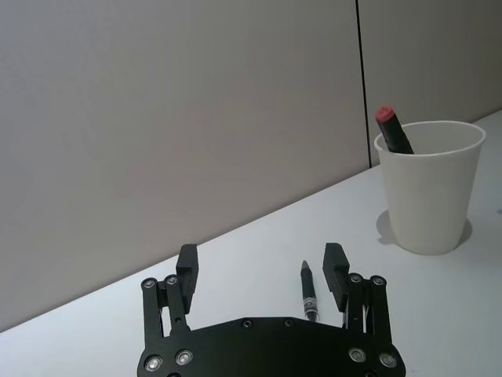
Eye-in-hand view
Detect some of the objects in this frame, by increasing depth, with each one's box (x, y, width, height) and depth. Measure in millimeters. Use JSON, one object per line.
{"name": "black marker", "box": [375, 107, 38, 47], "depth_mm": 258}
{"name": "white paper cup", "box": [374, 121, 112, 133], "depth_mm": 262}
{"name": "black pen", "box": [300, 261, 18, 61], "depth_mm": 283}

